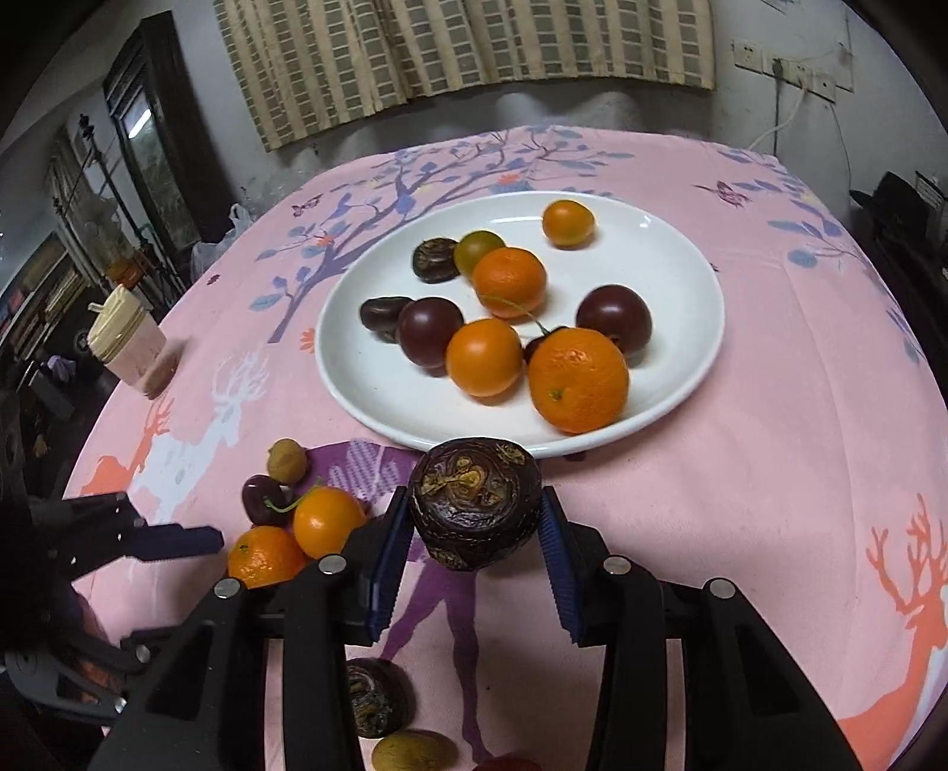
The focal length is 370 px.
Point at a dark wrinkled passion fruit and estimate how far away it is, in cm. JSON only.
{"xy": [475, 491], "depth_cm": 10.7}
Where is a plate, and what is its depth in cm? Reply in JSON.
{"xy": [637, 250], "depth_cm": 23.4}
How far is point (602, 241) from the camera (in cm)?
25.3
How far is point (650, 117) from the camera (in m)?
0.666
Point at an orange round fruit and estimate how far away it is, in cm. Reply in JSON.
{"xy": [577, 373], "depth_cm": 14.0}
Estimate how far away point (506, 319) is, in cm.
22.6
